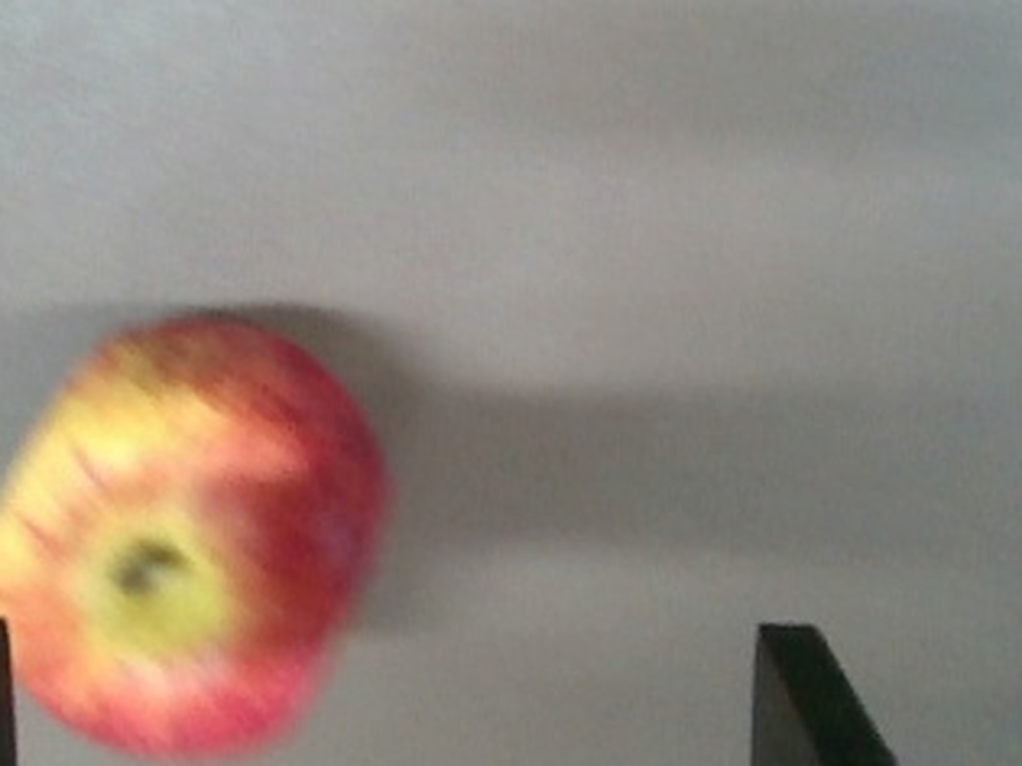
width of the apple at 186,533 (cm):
6
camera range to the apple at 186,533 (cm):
20
